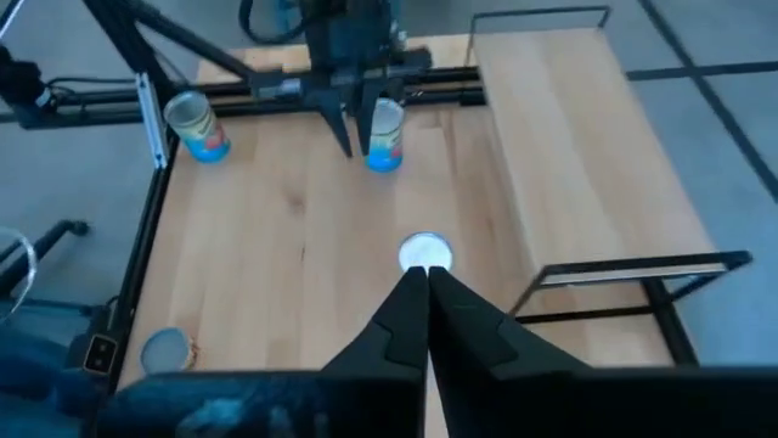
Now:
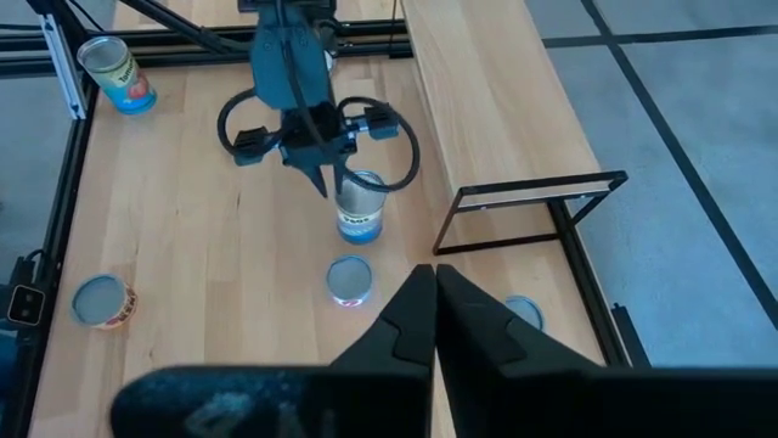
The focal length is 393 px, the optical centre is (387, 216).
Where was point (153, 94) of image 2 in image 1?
[227, 143]
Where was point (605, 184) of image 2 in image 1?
[722, 265]
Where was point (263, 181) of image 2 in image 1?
[328, 235]
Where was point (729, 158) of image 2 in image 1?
out of view
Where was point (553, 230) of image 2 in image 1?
[646, 303]
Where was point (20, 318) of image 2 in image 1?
[93, 367]
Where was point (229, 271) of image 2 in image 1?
[289, 330]
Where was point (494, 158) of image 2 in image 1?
[581, 227]
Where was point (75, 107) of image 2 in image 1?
[159, 156]
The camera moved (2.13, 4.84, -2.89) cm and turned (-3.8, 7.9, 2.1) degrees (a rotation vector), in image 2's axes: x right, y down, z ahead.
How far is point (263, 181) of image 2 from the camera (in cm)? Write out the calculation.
In image 1: (328, 235)
Lens distortion: small
Without the rotation = (328, 235) rotated by (3.8, -7.9, -2.1) degrees = (271, 212)
Disparity in y = 212 − 181 = 31 px
Pixels from centre = 212 − 216 = -4 px
Depth = (focal length × move down − pixels from centre × move ahead) ÷ disparity = (393 × 4.84 − (-4) × (-2.89)) ÷ 31 = (1902.12 − 11.56) ÷ 31 = 1890.56 ÷ 31 = 61.0 cm
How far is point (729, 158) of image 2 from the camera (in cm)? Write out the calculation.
In image 1: out of view, so can't triangulate
Depth by eye ≈ 178.2 cm
